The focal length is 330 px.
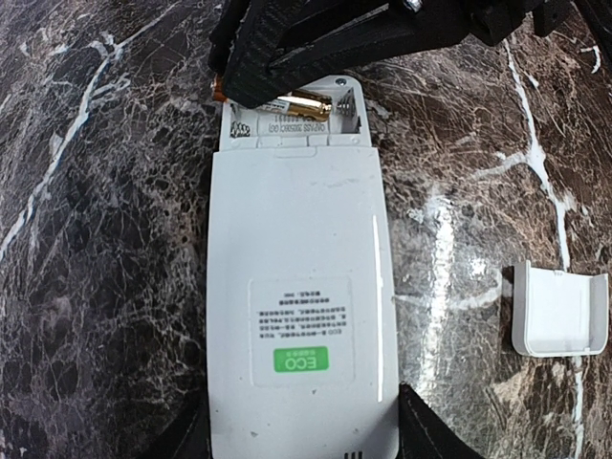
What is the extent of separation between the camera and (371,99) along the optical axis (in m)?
0.13

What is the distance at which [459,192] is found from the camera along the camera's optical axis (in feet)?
0.39

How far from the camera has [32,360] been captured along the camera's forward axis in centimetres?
9.5

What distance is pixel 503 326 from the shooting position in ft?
0.34

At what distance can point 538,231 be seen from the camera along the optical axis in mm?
116

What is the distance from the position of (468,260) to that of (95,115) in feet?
0.56

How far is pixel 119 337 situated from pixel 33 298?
0.149 ft

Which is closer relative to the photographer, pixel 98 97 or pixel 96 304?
pixel 96 304

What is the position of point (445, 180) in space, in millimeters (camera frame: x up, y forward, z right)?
(20, 120, 58)

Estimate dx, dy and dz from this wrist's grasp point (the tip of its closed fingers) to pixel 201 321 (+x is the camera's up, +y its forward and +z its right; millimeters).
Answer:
(24, 11, -35)

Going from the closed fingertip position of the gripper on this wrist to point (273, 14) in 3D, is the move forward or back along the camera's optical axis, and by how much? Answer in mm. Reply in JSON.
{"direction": "back", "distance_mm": 17}

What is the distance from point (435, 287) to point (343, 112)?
0.07 m

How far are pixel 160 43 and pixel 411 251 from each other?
0.15m

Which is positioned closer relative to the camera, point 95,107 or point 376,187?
point 376,187

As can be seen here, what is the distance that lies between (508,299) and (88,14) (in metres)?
0.27

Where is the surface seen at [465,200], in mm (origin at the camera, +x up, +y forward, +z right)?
(12, 118, 66)

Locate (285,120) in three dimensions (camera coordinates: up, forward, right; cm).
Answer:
(4.0, 11.5, -0.5)

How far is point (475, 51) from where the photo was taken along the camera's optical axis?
143 millimetres

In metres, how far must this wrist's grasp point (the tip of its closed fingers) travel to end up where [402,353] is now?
0.04

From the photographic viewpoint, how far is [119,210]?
0.371 ft

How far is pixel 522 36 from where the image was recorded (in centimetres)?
15.2

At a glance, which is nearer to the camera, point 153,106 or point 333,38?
point 333,38

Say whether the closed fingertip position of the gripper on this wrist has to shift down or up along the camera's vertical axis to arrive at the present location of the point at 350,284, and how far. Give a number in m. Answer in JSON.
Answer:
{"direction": "up", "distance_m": 0.039}

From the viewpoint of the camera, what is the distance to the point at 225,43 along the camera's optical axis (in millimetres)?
94

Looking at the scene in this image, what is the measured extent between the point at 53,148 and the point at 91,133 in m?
0.02
